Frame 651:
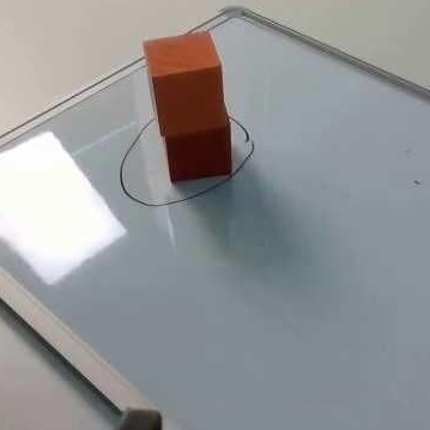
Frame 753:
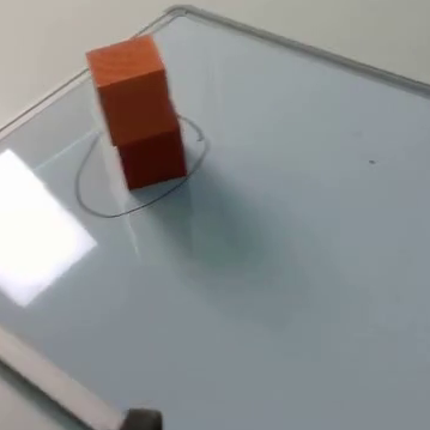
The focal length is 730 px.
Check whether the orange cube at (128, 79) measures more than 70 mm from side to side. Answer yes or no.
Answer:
No
